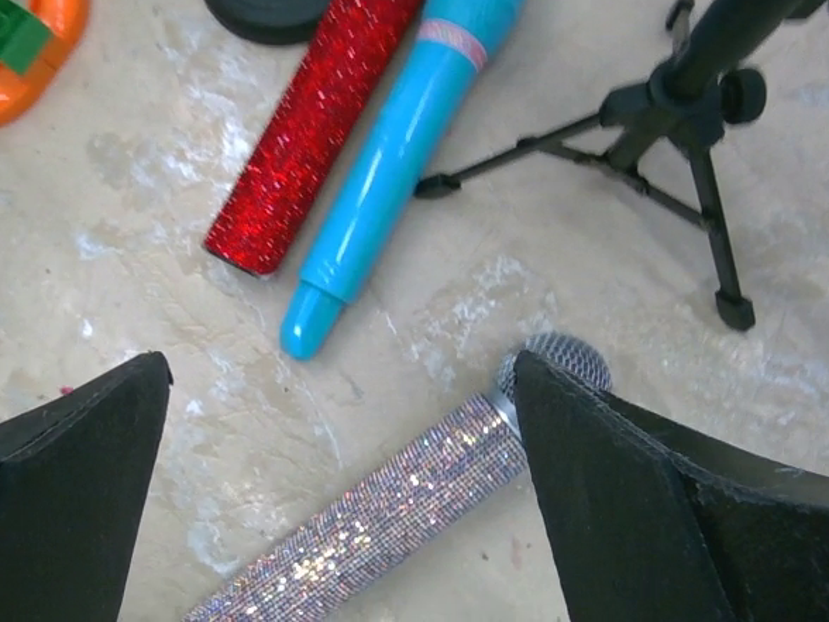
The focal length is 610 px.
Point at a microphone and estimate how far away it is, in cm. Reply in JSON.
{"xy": [463, 459], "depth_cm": 26.0}
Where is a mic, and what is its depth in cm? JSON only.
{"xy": [375, 2], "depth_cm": 30.2}
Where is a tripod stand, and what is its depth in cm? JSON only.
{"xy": [704, 93], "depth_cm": 20.9}
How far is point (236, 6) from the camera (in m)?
0.338
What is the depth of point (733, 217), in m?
0.296
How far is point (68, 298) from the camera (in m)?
0.343
